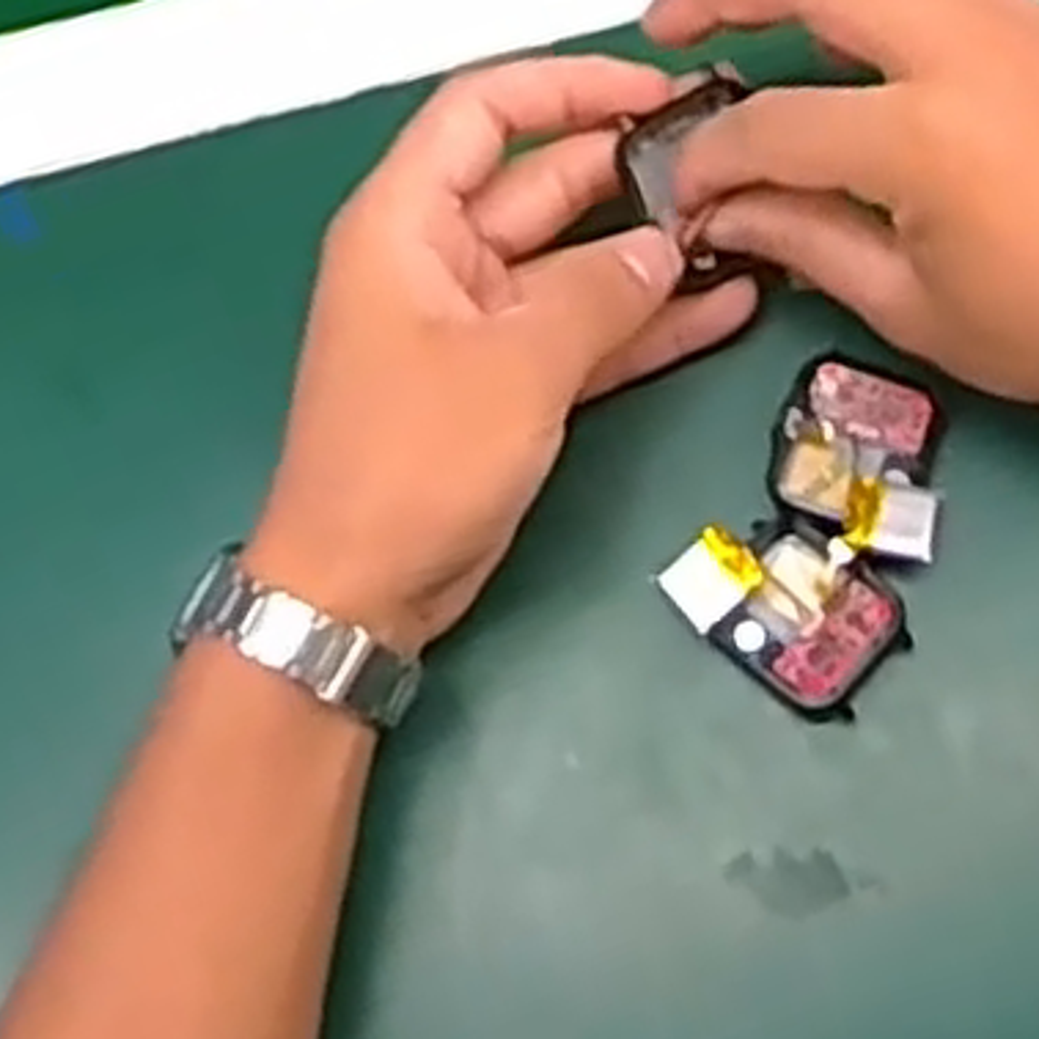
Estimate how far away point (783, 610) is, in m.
0.433
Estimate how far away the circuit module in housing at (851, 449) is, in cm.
44.3
